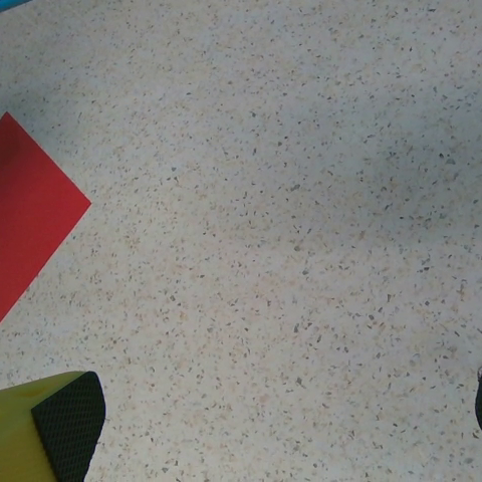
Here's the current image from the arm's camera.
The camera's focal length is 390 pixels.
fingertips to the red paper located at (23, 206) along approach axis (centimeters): 28.1
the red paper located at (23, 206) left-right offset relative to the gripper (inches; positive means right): -10.0
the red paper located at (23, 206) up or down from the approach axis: down
